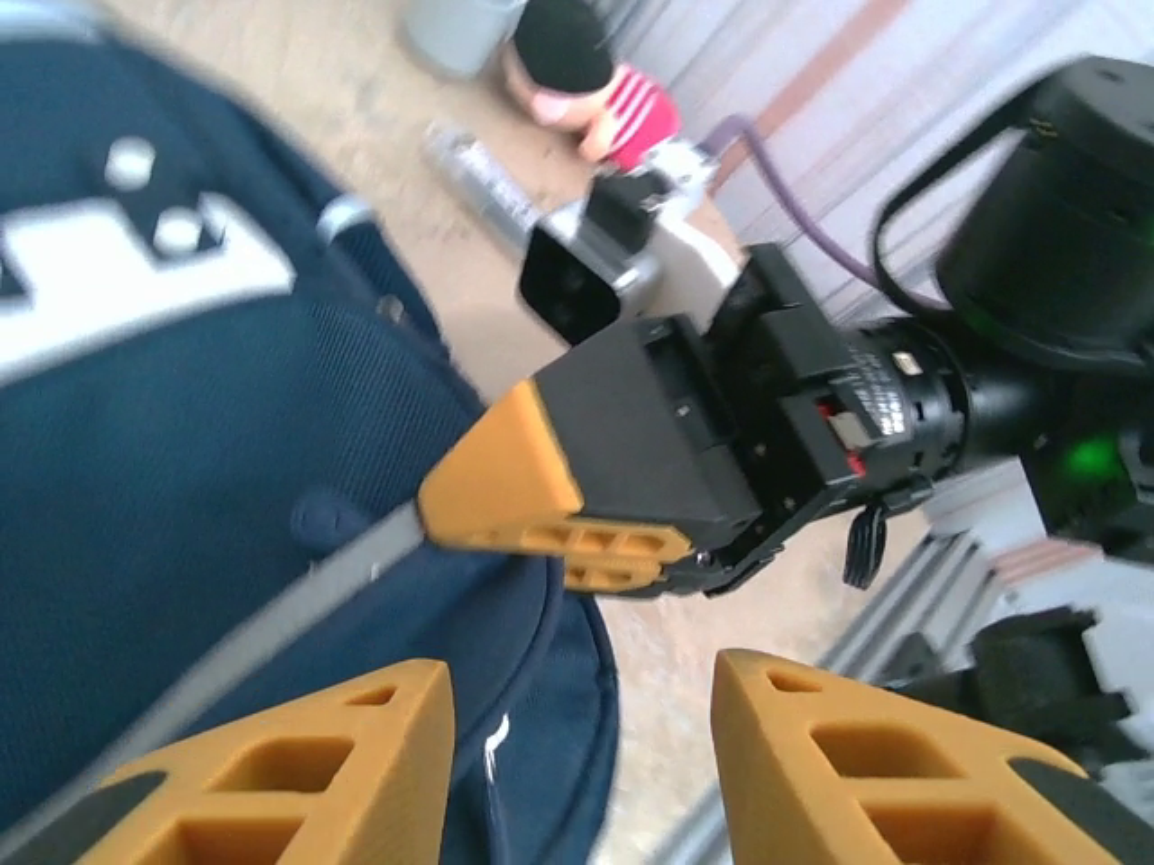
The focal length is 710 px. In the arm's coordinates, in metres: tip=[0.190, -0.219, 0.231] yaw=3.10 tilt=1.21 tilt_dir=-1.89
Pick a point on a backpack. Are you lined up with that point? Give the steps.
Backpack: at (249, 422)
Spot straight below the gripper: (305, 819)
Gap right in the image ≈ -0.042 m
Gap up in the image ≈ 0.101 m
Image right, in the arm's axes = (cos(yaw), sin(yaw)) = (cos(3.10), sin(3.10)) = (-0.999, 0.042)
Image up, in the arm's axes = (-sin(yaw), cos(yaw)) = (-0.042, -0.999)
Move = gap right × image right + gap up × image up = -0.042 × (-0.999, 0.042) + 0.101 × (-0.042, -0.999) = (0.038, -0.103) m
Goal = tip + move = (0.190, -0.219) + (0.038, -0.103) = (0.228, -0.322) m
Length of the move = √(0.038² + (-0.103)²) = 0.110 m
Lined up (within 0.02 m)? 0.110 ≥ 0.02, so no
